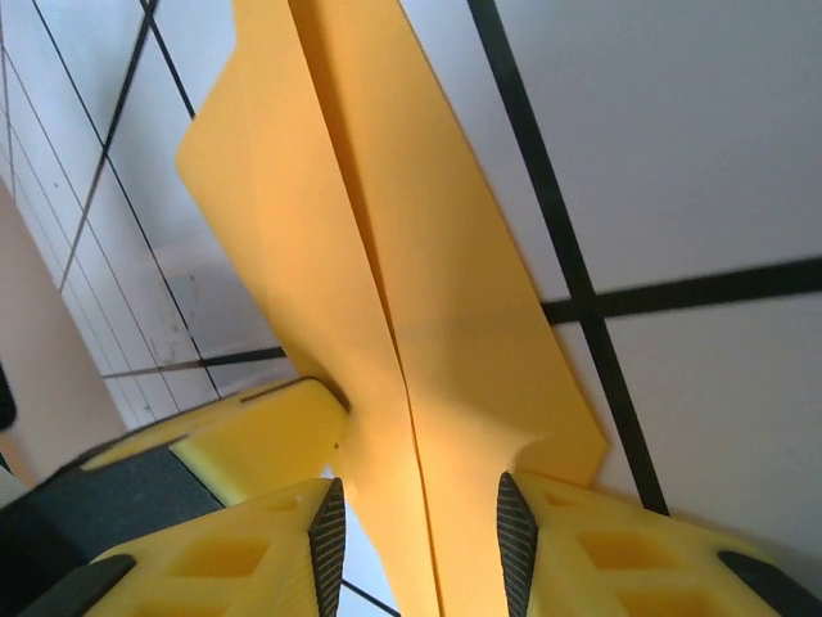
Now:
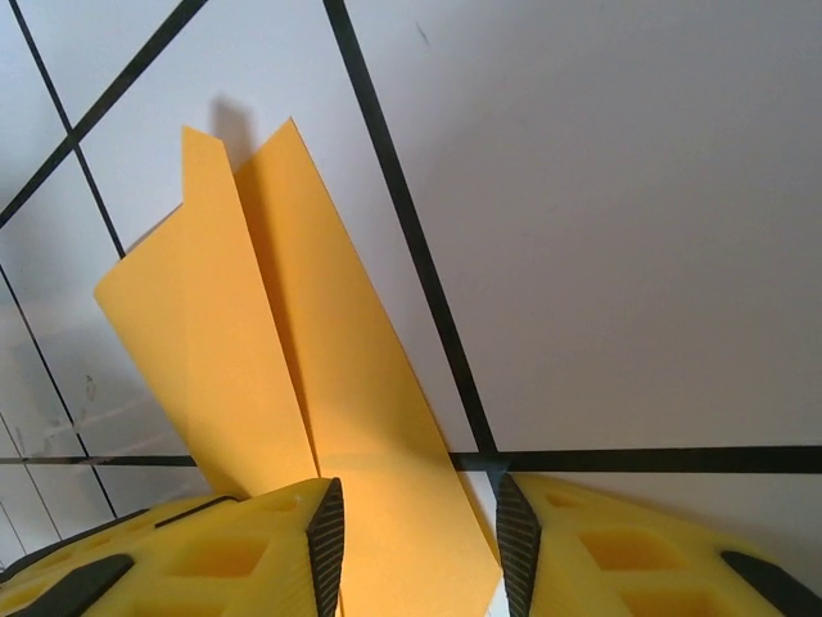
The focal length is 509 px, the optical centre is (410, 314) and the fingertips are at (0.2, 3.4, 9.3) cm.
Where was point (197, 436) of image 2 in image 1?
[277, 313]
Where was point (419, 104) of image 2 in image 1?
out of view
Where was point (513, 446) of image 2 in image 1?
[615, 285]
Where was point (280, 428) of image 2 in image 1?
[356, 301]
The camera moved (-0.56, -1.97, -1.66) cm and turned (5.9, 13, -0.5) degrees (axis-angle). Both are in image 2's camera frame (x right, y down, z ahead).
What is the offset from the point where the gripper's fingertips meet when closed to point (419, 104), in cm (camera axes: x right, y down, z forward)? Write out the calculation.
Match in image 1: out of view, so can't triangulate
Estimated depth ≈ 7.8 cm
Right of the camera = (x - centre x) · depth / focal length = (419 - 410) · 7.8 / 509 = 0.1 cm
Down from the camera = (y - centre y) · depth / focal length = (104 - 314) · 7.8 / 509 = -3.2 cm
From the fingertips = (right, down, depth) - fingertips = (0.1, -3.2, 7.8) - (0.2, 3.4, 9.3) = (-0.1, -6.6, -1.5) cm
If I closed now, would that point be between the fingertips? no
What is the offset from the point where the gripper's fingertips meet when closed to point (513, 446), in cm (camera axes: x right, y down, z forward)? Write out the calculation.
Match in image 1: (615, 285)
Lens distortion: small
With the camera's turn undone = (615, 285) rotated by (-5.9, -13, 0.5) degrees = (490, 339)
Parallax in y = 339 - 446 = -107 px
Pixels from centre = 339 - 314 = 25 px
Depth = (focal length · move down - pixels from centre · move ahead) / parallax = (509 · (-1.97) - 25 · (-1.66)) / (-107) = (-1002.73 - (-41.5)) / (-107) = -961.23 / (-107) = 9.0 cm
Right of the camera = (x - centre x) · depth / focal length = (513 - 410) · 9.0 / 509 = 1.8 cm
Down from the camera = (y - centre y) · depth / focal length = (446 - 314) · 9.0 / 509 = 2.3 cm
From the fingertips = (right, down, depth) - fingertips = (1.8, 2.3, 9.0) - (0.2, 3.4, 9.3) = (1.6, -1.1, -0.3) cm
If I closed now, would that point be between the fingertips? maybe
